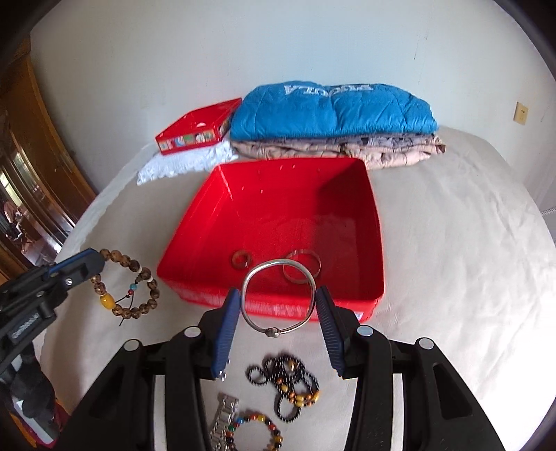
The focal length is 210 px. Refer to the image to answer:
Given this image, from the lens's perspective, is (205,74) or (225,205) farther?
(205,74)

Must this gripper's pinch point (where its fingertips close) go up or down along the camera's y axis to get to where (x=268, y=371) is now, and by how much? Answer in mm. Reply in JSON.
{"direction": "down", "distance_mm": 110}

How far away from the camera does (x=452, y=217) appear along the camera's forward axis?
27.5 centimetres

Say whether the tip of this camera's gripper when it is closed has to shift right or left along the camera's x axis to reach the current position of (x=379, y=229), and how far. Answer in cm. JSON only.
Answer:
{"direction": "right", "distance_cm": 10.7}

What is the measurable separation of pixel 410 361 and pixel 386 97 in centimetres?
49.5

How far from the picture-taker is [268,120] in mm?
418

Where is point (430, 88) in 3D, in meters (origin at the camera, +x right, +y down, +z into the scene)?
(0.495, -0.482, 0.428)

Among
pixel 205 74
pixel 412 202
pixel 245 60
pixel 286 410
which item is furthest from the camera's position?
pixel 205 74

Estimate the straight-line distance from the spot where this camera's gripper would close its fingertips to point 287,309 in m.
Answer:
0.084

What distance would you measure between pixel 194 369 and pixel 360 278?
23.1 cm

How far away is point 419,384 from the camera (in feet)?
0.159

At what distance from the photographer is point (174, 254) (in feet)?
0.854

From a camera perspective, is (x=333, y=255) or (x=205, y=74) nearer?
(x=333, y=255)

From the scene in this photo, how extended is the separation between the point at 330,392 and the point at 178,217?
389 mm

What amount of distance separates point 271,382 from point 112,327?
10.91 inches

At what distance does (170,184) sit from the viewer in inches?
19.06

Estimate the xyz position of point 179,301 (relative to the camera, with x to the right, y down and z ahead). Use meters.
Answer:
(-0.141, 0.093, 0.272)

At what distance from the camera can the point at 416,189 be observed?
32.8 cm

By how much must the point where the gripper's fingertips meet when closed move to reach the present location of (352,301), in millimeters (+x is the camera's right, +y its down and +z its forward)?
(62, 19, 39)

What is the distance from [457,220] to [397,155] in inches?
6.87

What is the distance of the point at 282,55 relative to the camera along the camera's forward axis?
1.596 feet

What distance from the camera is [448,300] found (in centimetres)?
20.1

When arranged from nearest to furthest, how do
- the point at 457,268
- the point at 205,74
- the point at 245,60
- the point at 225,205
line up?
the point at 457,268 → the point at 225,205 → the point at 245,60 → the point at 205,74

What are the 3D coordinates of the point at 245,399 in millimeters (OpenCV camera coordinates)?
(-35, 177, 182)

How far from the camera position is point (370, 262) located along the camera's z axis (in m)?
0.234

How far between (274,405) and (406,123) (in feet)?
1.664

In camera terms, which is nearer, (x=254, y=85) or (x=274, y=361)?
(x=274, y=361)
